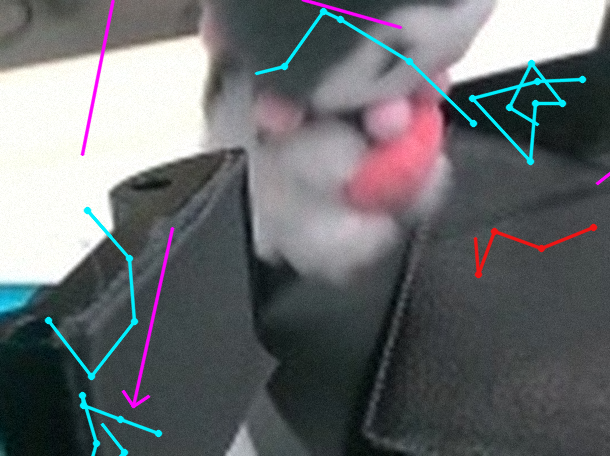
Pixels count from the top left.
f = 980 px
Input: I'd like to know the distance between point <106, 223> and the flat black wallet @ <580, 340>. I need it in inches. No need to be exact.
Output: Taking depth into account, point <106, 223> and the flat black wallet @ <580, 340> are 5in apart.
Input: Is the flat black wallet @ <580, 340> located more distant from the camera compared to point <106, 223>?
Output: no
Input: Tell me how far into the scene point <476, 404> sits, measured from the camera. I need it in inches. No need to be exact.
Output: Point <476, 404> is at a depth of 9in.
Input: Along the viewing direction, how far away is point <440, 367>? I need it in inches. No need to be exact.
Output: Relative to the camera, point <440, 367> sits at a depth of 9in.
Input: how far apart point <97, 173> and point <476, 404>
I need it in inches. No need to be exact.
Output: Going straight from point <97, 173> to point <476, 404> covers 5in.
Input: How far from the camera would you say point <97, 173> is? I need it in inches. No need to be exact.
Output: Seen from the camera, point <97, 173> lies at a depth of 12in.
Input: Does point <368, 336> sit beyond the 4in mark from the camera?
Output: yes
